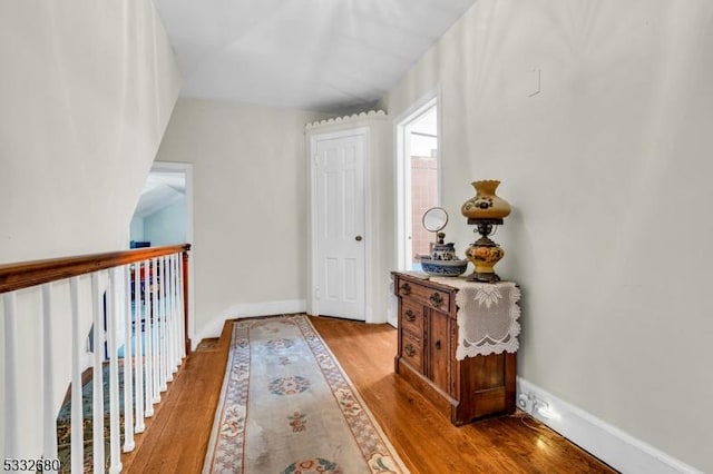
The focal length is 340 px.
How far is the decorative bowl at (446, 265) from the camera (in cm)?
206.1
